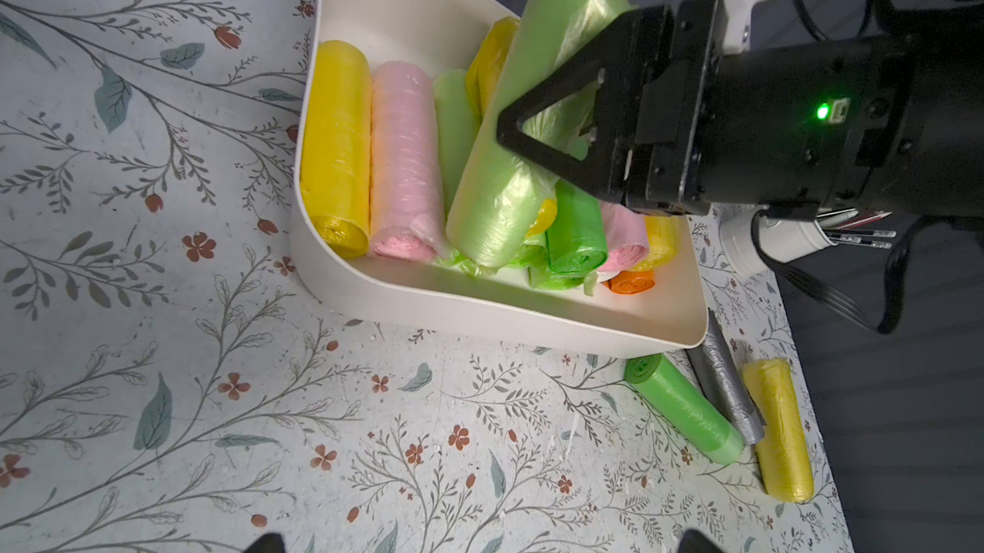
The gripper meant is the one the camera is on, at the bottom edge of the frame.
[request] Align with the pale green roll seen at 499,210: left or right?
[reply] right
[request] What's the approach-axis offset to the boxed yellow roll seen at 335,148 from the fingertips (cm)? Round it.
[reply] 20
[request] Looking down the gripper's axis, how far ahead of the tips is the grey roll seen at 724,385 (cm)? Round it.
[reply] 30
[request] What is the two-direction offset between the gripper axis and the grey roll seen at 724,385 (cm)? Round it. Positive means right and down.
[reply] [27, 16]
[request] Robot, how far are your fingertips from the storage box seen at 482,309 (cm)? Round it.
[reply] 16
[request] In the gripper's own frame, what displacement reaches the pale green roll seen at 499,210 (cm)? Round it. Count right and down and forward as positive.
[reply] [1, -4, 17]
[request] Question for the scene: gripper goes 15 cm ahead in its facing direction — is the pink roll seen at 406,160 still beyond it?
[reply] yes
